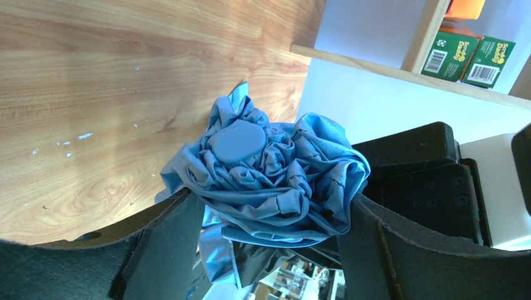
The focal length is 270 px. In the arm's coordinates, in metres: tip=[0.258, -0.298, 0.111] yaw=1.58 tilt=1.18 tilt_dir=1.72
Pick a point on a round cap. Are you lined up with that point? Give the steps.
Round cap: at (237, 140)
Spot straight below the gripper: (117, 133)
Offset right in the image ~ -0.017 m (measured in the arm's xy plane; from this camera angle, the point appears right of the landing spot)
Offset up in the image ~ 0.043 m (measured in the arm's xy plane; from this camera angle, the point appears below the landing spot)
Image right, in the arm's axes = (cos(yaw), sin(yaw)) = (cos(1.58), sin(1.58)) = (-0.009, 1.000)
Image up, in the arm's axes = (-sin(yaw), cos(yaw)) = (-1.000, -0.009)
Move = offset right * image right + offset up * image up = -0.017 * (-0.009, 1.000) + 0.043 * (-1.000, -0.009) = (-0.043, -0.017) m
New position = tip + move = (0.258, -0.298) + (-0.043, -0.017) = (0.215, -0.315) m
Distance to move = sqrt((-0.043)**2 + (-0.017)**2) = 0.046 m
Lined up (within 0.02 m)? 0.046 >= 0.02, so no
